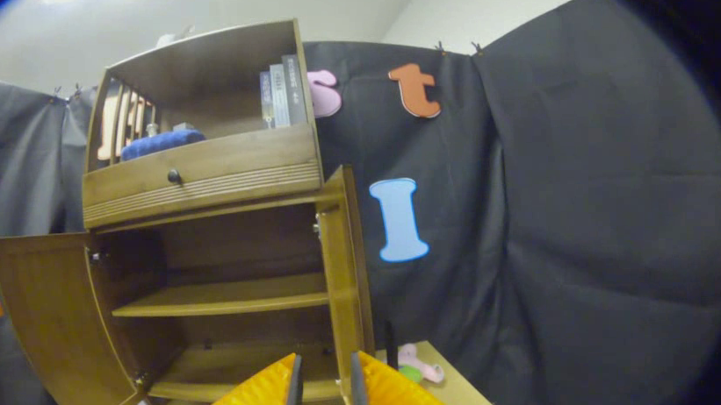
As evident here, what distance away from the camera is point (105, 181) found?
0.40m

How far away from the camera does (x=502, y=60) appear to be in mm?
935

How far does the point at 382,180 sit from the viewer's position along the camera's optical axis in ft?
3.08

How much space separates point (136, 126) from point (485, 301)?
4.947 feet

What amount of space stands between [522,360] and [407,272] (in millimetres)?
673

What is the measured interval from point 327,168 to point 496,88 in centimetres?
82.1

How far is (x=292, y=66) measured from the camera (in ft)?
2.10

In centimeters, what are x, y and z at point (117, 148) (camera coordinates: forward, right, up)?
(61.7, -73.4, 23.1)

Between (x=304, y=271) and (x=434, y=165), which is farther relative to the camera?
(x=434, y=165)

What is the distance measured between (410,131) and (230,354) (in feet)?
3.44

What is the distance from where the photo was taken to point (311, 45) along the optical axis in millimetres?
1003

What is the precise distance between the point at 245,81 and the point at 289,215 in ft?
1.84

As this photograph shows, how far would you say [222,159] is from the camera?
1.548ft

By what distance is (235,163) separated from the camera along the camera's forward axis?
47.5 centimetres

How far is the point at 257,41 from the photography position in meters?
0.65

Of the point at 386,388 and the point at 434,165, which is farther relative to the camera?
the point at 434,165

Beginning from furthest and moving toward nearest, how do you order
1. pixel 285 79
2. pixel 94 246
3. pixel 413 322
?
pixel 413 322 → pixel 285 79 → pixel 94 246

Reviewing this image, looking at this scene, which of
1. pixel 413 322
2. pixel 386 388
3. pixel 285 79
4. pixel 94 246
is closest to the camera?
pixel 386 388

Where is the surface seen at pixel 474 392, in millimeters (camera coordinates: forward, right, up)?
(496, 305, -501)

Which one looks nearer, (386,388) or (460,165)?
(386,388)

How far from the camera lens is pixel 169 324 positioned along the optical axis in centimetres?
64.1

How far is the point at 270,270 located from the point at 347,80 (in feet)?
2.67

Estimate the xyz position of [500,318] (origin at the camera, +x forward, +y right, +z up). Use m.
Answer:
(0.972, 0.601, -0.513)
